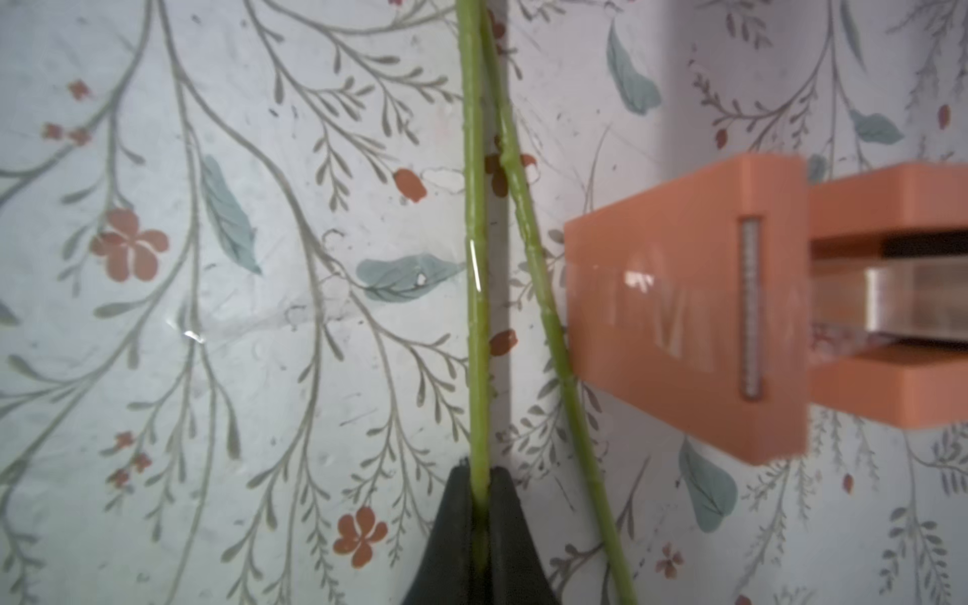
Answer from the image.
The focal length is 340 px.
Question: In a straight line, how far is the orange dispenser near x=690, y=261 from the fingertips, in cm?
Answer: 7.6 centimeters

